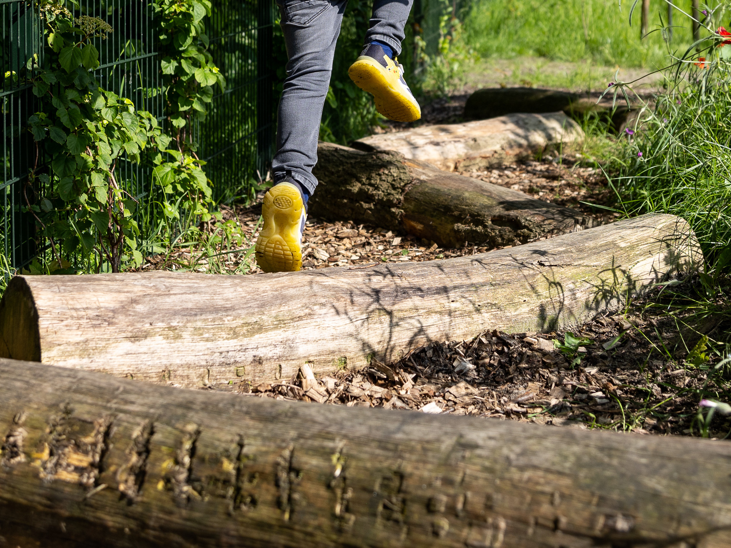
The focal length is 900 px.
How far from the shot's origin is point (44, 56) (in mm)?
3137

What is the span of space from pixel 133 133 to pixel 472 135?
2820 millimetres

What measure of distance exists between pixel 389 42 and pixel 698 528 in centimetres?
238

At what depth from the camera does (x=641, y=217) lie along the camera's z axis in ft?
11.2

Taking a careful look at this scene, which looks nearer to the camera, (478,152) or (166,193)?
(166,193)

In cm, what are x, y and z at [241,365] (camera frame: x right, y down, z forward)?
(-35, 25, 249)

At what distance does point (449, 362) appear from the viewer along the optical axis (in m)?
2.77

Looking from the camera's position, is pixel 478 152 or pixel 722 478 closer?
pixel 722 478

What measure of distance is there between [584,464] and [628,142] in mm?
3516

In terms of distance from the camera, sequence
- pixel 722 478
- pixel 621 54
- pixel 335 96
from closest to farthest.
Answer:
pixel 722 478, pixel 335 96, pixel 621 54

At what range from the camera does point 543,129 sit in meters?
6.00

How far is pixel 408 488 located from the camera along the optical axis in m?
1.55

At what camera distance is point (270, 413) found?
1.72m

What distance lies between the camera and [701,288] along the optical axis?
124 inches

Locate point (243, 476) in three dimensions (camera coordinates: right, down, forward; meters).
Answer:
(-0.22, 0.37, 1.63)

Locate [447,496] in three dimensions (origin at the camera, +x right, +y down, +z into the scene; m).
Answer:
(0.14, 0.38, 1.53)

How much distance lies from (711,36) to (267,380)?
185 centimetres

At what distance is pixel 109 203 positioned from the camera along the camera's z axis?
131 inches

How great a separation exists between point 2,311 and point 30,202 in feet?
3.24

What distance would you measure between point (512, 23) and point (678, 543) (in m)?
11.5

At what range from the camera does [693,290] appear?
3127mm

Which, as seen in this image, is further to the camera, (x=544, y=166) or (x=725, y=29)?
(x=544, y=166)

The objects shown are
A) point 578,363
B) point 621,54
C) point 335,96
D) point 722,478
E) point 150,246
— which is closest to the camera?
point 722,478
